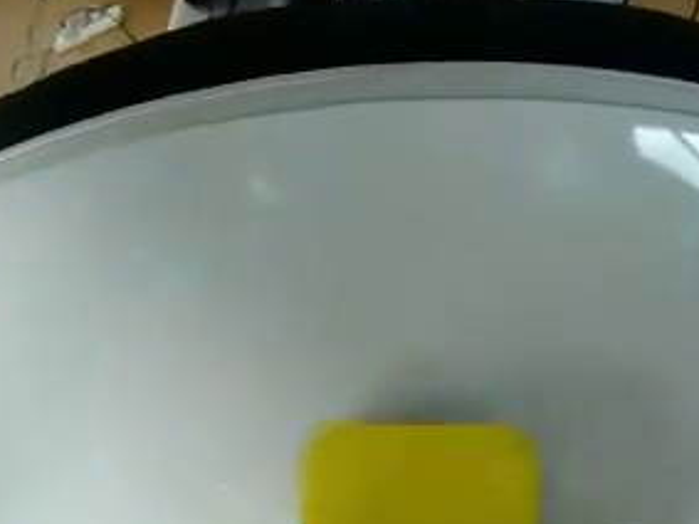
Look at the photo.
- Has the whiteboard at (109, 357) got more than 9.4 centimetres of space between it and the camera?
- Yes
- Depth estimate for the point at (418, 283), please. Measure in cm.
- In this image, the depth of the point at (418, 283) is roughly 14.3 centimetres.
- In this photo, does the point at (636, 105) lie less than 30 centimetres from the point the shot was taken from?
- Yes
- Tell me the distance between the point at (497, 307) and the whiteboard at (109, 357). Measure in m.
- As the crow flies, the point at (497, 307) to the whiteboard at (109, 357) is 0.116 metres.
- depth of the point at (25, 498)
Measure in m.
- The range from the camera to the point at (25, 498) is 0.137 metres.
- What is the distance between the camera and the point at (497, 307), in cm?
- The camera sees the point at (497, 307) at a depth of 13.8 centimetres.
